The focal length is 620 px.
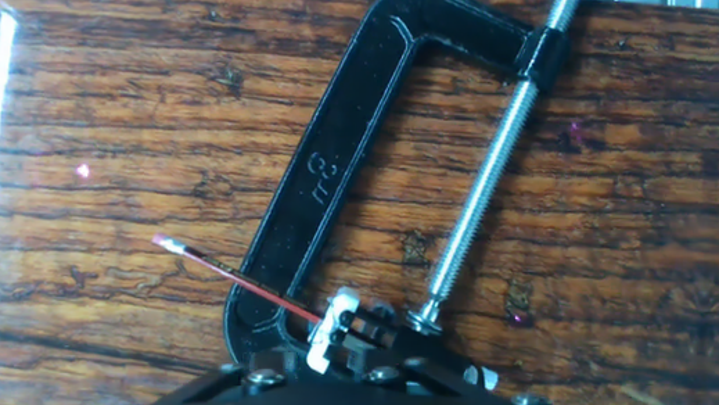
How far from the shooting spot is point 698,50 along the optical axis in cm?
43.2

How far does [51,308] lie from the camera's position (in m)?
0.419

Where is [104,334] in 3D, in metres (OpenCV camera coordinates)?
(-0.172, 0.089, 0.419)

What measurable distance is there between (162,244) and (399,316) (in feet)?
0.541

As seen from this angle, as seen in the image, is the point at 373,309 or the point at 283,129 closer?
the point at 373,309

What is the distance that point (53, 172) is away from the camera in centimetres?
42.2

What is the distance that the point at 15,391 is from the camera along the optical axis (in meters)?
0.417

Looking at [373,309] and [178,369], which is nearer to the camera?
[373,309]

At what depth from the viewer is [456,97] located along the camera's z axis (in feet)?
1.408

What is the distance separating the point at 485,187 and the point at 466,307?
8.2 centimetres

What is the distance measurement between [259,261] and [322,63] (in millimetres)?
142

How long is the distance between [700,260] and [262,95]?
31.4 centimetres

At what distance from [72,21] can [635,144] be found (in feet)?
1.292

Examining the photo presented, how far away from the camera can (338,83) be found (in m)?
0.415

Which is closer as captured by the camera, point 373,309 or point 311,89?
point 373,309

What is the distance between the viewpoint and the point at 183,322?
0.421 meters

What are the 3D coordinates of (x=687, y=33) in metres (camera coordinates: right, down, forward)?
(0.223, -0.114, 0.433)

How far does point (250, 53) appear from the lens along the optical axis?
16.83 inches

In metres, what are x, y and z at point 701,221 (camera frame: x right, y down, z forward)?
(0.228, 0.012, 0.428)

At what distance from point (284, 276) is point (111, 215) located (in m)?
0.126

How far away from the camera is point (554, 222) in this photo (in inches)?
16.80
